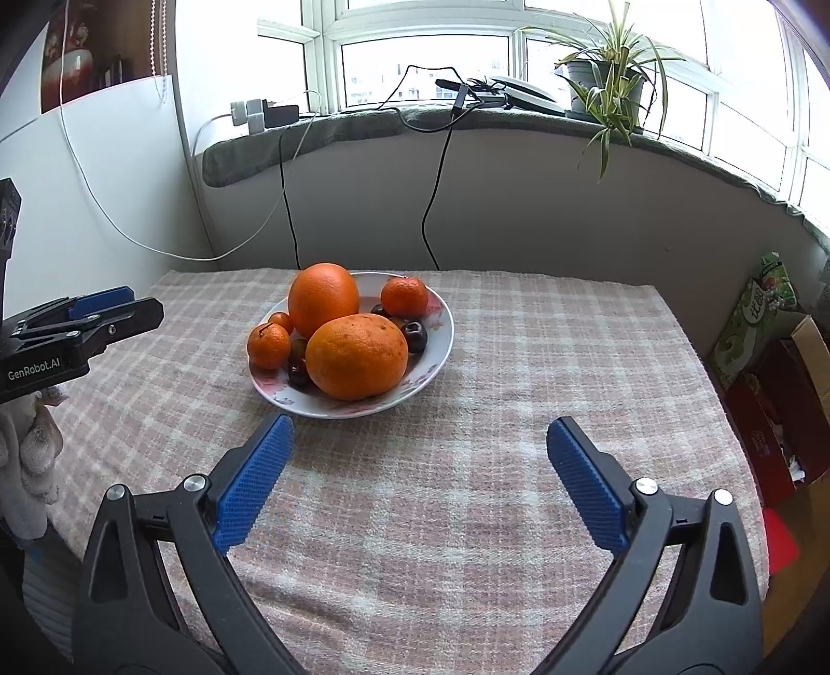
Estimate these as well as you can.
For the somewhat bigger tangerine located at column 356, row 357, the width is 7.1 centimeters.
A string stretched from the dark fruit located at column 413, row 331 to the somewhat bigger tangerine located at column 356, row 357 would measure 6.7 centimeters.
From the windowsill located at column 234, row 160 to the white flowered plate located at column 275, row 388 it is 47.6 centimeters.
